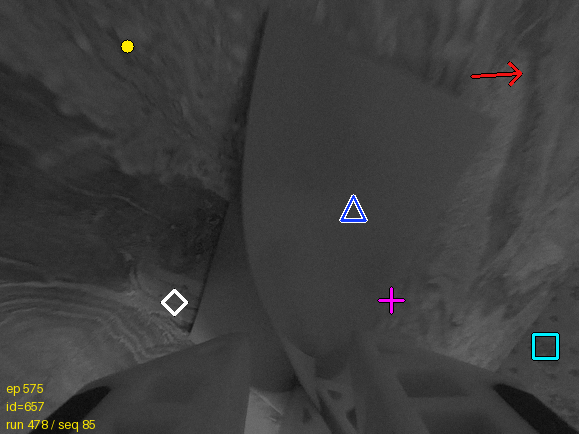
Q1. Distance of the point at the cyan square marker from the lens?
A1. about 59.4 cm

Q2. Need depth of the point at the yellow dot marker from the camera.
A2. about 6.8 cm

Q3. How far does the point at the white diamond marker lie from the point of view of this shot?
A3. about 10.5 cm

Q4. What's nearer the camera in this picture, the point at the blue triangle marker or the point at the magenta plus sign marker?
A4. the point at the blue triangle marker

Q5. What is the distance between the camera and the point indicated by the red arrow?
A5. about 16.0 cm

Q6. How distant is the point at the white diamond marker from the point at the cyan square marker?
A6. about 70.0 cm

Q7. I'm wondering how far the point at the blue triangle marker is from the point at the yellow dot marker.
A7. about 8.8 cm

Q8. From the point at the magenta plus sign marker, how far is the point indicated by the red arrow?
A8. about 12.7 cm

